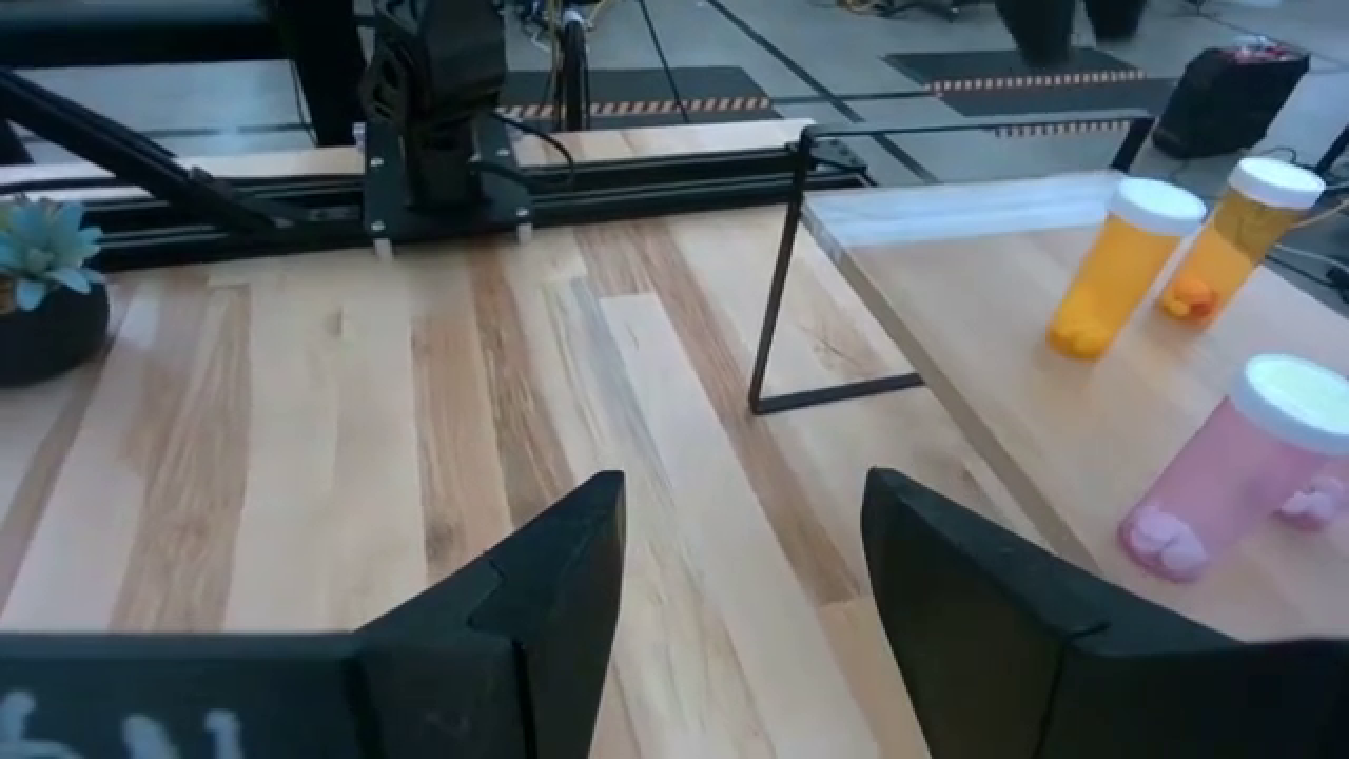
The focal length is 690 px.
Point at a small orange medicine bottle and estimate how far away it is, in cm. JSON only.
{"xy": [1160, 211], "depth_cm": 21.5}
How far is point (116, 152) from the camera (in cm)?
44.0
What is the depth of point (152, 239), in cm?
48.9
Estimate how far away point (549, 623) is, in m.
0.064
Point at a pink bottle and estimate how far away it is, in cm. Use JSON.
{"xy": [1272, 435], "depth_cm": 15.1}
